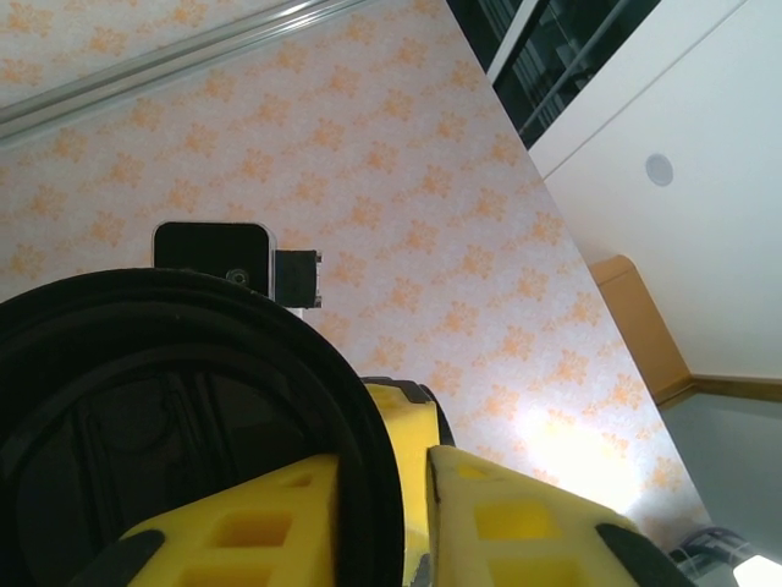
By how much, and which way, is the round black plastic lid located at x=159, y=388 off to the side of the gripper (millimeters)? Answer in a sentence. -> The left/right gap between the gripper fingers and the round black plastic lid located at x=159, y=388 measures 47mm to the left.
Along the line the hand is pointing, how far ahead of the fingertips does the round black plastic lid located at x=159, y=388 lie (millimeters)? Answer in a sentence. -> Along the tool axis, the round black plastic lid located at x=159, y=388 sits beyond the tool tip by 8mm.
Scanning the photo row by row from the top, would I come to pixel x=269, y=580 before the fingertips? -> No.
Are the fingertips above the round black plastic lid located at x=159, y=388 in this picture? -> No.
